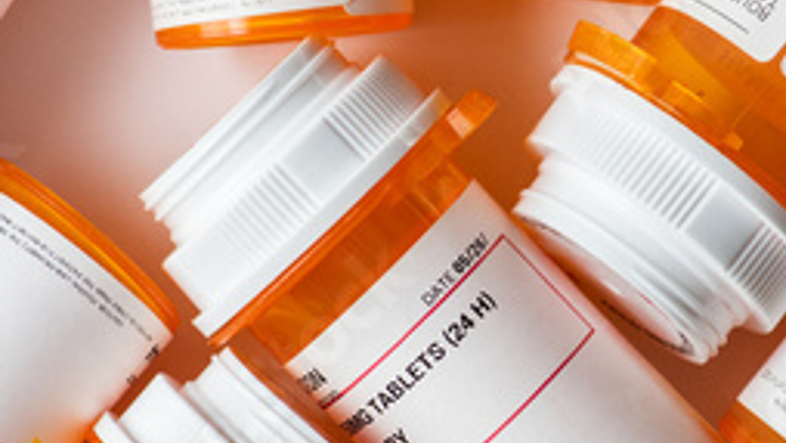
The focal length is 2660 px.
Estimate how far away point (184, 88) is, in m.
0.35
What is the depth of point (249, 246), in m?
0.30
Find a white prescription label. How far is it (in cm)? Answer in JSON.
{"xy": [518, 416], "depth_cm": 31.0}
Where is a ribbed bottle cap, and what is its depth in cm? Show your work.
Pixel: (660, 218)
Opposite edges: (539, 122), (781, 317)
Size in pixels = √((781 − 539)² + (317 − 122)²) = 311 px
True size ≈ 3.6 cm
Depth = focal length × true size ÷ size in pixels = 2660 × 3.6 ÷ 311 = 30.8 cm
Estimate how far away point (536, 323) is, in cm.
31.2
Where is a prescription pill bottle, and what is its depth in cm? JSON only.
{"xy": [453, 351], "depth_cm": 30.8}
